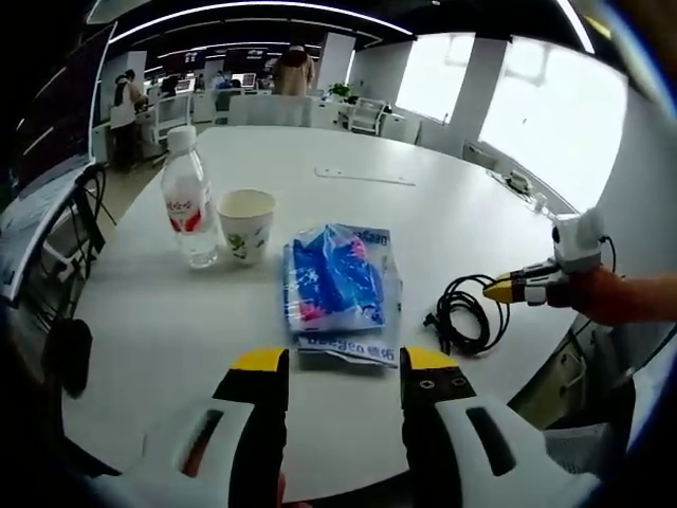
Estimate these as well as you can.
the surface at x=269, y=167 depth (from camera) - 52 centimeters
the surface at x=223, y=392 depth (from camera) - 6 centimeters
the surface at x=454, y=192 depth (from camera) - 68 centimeters
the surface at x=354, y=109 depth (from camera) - 288 centimeters
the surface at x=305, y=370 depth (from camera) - 19 centimeters
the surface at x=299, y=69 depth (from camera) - 190 centimeters
